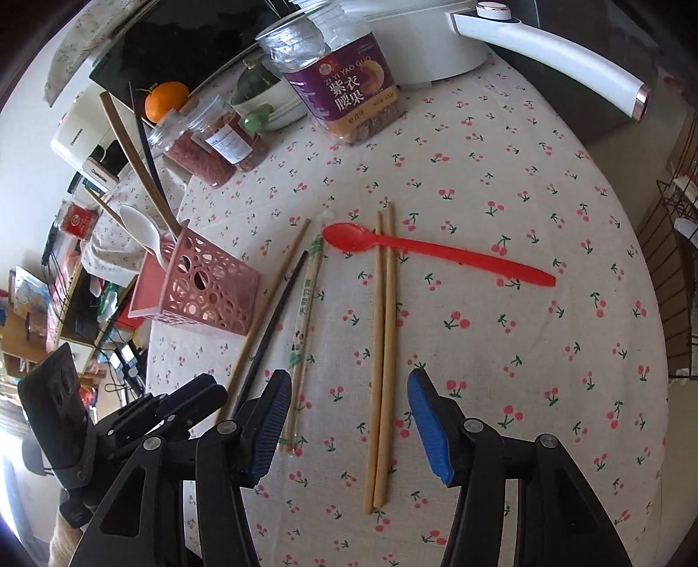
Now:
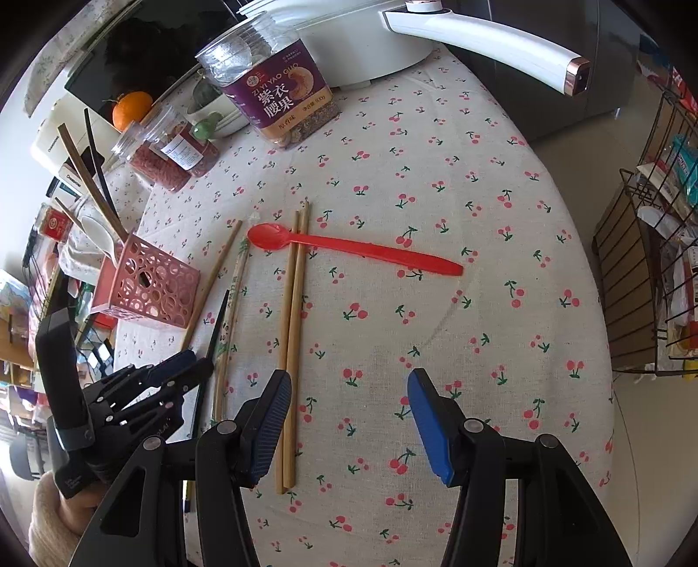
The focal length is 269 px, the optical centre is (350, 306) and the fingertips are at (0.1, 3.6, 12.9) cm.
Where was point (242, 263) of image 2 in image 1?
[316, 265]
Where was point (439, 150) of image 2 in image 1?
[517, 159]
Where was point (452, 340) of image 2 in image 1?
[550, 349]
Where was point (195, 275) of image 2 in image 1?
[255, 276]
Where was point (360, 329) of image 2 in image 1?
[463, 339]
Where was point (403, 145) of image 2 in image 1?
[482, 150]
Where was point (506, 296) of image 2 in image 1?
[592, 307]
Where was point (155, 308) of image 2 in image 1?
[212, 313]
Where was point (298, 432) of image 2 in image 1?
[393, 449]
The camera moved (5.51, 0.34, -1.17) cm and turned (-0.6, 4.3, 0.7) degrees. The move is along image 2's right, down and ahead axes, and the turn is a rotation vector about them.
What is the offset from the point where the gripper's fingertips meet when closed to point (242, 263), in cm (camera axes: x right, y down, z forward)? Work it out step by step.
In image 1: (316, 265)
Lens distortion: too large to triangulate
Estimated depth ≈ 23.6 cm
Right of the camera ≈ -10.2 cm
Down from the camera ≈ -4.1 cm
Offset = (right, down, depth) − fingertips = (-10.2, -4.1, 23.6) − (0.1, 3.6, 12.9) = (-10.3, -7.7, 10.7) cm
Is that point where the fingertips would close? no
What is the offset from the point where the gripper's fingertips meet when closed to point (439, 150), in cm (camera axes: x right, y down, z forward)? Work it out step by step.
In image 1: (517, 159)
Lens distortion: too large to triangulate
Estimated depth ≈ 20.0 cm
Right of the camera ≈ 7.8 cm
Down from the camera ≈ -13.9 cm
Offset = (right, down, depth) − fingertips = (7.8, -13.9, 20.0) − (0.1, 3.6, 12.9) = (7.7, -17.5, 7.1) cm
Is that point where the fingertips would close? no
